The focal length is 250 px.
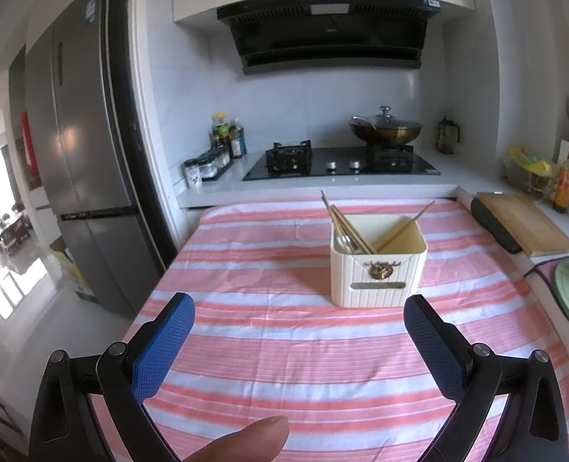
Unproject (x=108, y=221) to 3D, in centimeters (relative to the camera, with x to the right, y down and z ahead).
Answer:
(-81.4, -3.9, 94.3)

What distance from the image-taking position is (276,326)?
42.0cm

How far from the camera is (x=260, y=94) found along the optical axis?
3.872 ft

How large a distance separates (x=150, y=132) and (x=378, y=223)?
753 mm

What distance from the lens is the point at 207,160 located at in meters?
0.95

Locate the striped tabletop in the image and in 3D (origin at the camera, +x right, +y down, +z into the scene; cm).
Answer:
[300,340], at (2.4, 18.3, 38.8)

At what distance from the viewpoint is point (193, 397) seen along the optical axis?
306 mm

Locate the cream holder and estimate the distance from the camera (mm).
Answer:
(376, 270), 375 mm

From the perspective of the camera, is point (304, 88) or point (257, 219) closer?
point (257, 219)

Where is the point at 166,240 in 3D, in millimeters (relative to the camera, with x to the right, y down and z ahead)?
(-477, 40, 928)

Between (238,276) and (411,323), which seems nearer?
(411,323)

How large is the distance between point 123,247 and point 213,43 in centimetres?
115.4

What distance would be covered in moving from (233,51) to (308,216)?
3.379ft

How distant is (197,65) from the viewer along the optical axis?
954 millimetres

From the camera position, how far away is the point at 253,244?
2.126ft

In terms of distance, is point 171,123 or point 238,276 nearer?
point 238,276

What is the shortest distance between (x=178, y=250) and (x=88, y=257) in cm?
76.7

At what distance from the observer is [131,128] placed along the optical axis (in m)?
0.69

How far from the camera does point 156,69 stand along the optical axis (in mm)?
673
